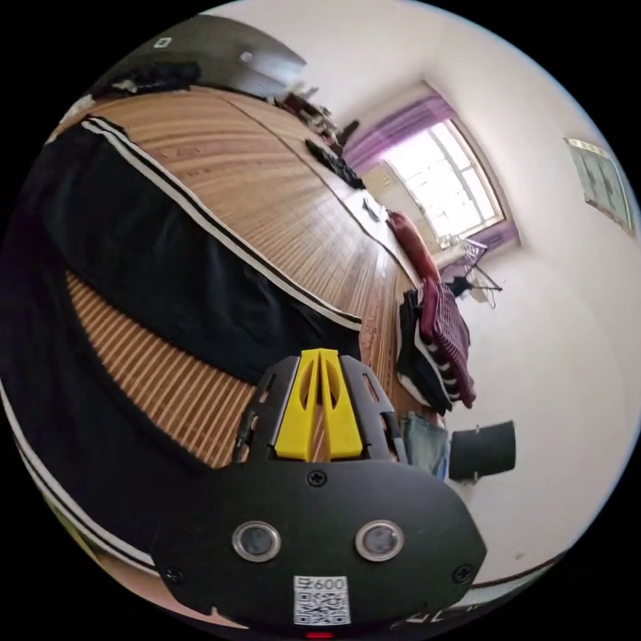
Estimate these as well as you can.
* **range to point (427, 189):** 120.3 in
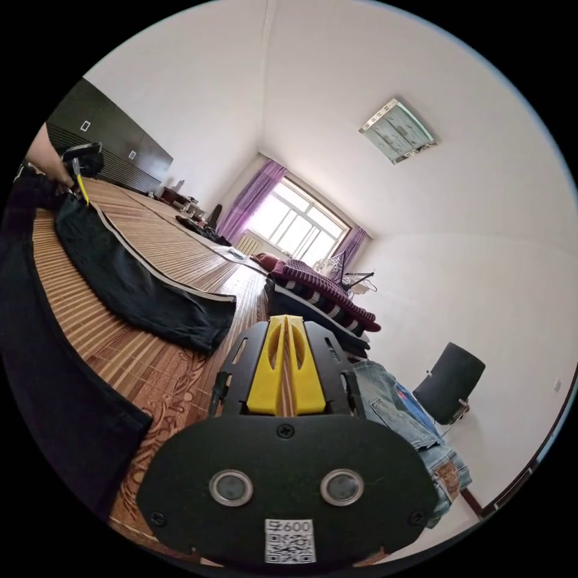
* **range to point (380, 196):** 122.8 in
